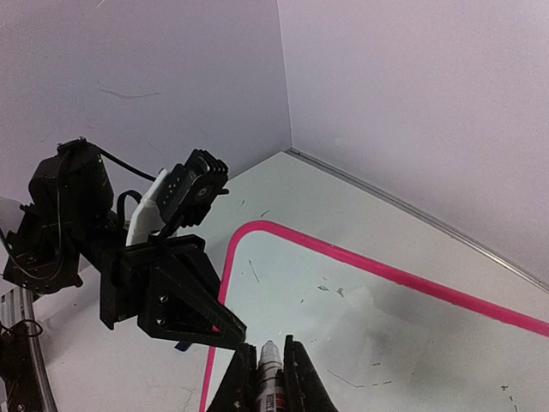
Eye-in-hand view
Query: How far is point (64, 132) from where the picture was taken? I need it in cm.
Result: roughly 43.0cm
Query: How far is point (284, 142) from where the picture was taken? I need it in cm.
Result: roughly 80.3cm
Query: How far is point (298, 275) from where the picture was taken? I need it in cm.
Result: roughly 16.8cm
Query: How far is point (67, 257) from where the picture was taken? I need it in cm.
Result: roughly 24.3cm
Query: How far is point (262, 35) from where the picture was taken? I need it in cm.
Result: roughly 59.8cm
Query: How far is point (97, 72) from where the picture was taken? I need it in cm.
Result: roughly 42.2cm
Query: Camera-to-point (172, 21) range? I need it in cm.
Result: roughly 46.2cm
